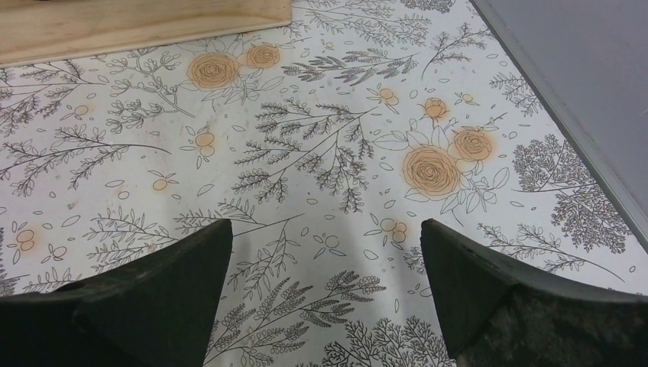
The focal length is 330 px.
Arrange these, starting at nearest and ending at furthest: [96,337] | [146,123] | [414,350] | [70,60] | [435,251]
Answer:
[96,337] < [435,251] < [414,350] < [146,123] < [70,60]

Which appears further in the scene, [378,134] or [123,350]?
[378,134]

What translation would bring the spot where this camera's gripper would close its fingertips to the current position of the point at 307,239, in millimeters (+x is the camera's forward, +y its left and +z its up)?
(50, 11, -14)

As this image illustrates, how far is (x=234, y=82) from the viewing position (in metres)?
0.25

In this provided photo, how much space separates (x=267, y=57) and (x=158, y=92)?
0.09 metres

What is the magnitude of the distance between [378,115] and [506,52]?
13.5 centimetres

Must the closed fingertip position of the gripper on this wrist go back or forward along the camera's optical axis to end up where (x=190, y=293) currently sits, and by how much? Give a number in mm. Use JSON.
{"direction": "back", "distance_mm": 45}

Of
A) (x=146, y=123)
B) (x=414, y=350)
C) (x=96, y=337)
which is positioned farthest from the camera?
(x=146, y=123)

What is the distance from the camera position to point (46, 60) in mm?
251

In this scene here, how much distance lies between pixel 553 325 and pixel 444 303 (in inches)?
2.34

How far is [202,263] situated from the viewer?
0.376 ft

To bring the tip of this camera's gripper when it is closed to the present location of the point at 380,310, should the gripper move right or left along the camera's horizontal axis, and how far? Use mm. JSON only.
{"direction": "right", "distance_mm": 30}

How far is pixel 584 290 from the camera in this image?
7.4 cm

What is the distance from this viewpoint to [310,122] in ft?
0.78

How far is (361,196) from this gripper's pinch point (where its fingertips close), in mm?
70

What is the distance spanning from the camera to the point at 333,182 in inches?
8.57

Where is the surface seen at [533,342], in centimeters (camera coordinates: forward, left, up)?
(6.8, -4.3, -3.2)

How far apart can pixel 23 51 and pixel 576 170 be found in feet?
1.34

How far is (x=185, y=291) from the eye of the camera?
10.1 cm

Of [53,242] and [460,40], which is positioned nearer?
[53,242]

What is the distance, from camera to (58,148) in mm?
219

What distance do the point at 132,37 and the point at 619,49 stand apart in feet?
1.19

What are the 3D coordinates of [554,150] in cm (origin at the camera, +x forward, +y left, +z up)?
(23.8, -16.5, 2.7)

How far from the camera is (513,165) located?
0.754 ft

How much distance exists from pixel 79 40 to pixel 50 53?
2.5 centimetres

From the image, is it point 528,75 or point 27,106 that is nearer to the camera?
point 27,106

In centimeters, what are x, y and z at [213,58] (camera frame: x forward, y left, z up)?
(26.2, 9.0, 10.3)
